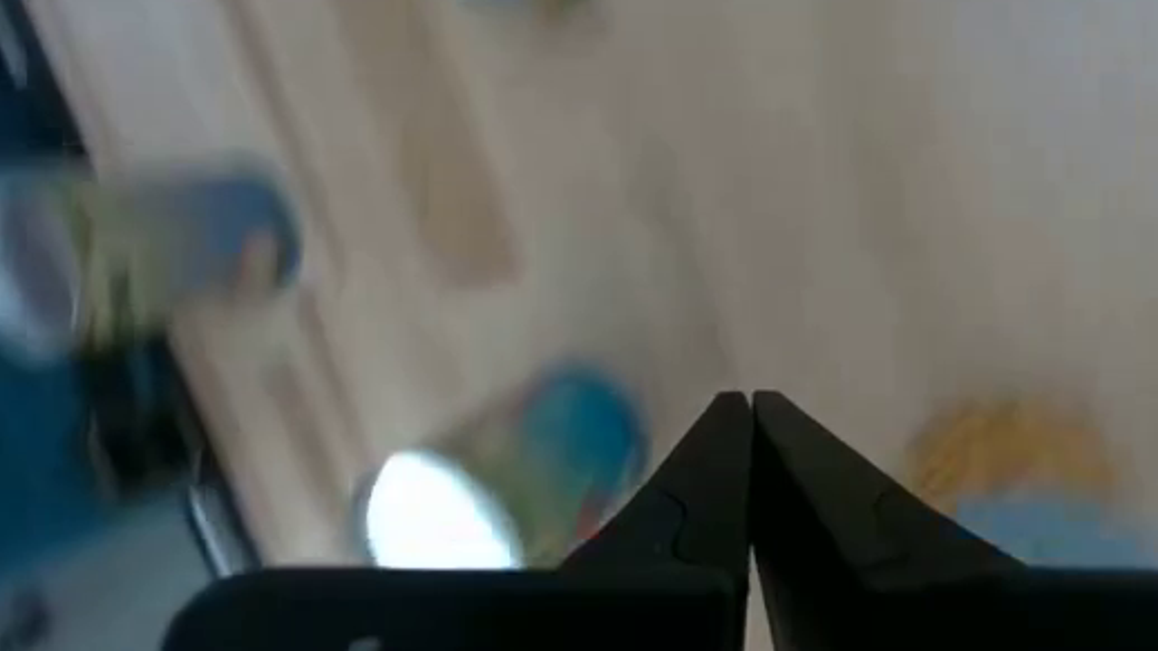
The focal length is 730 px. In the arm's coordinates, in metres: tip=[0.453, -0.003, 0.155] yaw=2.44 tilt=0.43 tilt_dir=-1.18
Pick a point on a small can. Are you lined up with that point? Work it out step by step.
Small can: at (86, 253)
Going straight down, the gripper lands at: (863, 305)
Offset right in the picture ≈ -0.267 m
Offset up in the picture ≈ 0.011 m
Picture right, in the arm's axes = (cos(yaw), sin(yaw)) = (cos(2.44), sin(2.44)) = (-0.764, 0.645)
Picture up, in the arm's axes = (-sin(yaw), cos(yaw)) = (-0.645, -0.764)
Move = offset right · picture right + offset up · picture up = -0.267 · (-0.764, 0.645) + 0.011 · (-0.645, -0.764) = (0.197, -0.181) m
Target = tip + move = (0.453, -0.003) + (0.197, -0.181) = (0.650, -0.184) m
Distance to move = √(0.197² + (-0.181)²) = 0.268 m
Lined up (within 0.02 m)? 0.268 ≥ 0.02, so no
